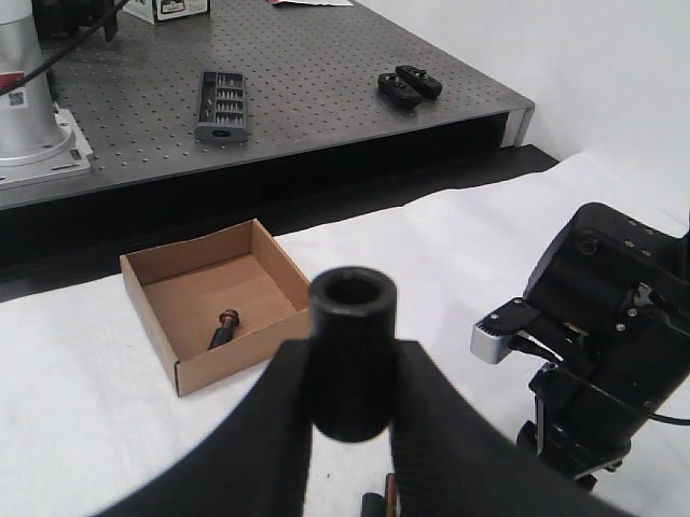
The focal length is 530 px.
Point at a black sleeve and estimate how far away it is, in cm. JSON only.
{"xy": [354, 312], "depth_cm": 10.0}
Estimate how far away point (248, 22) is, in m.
1.082
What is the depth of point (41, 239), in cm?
59.1
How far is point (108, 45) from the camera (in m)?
0.900
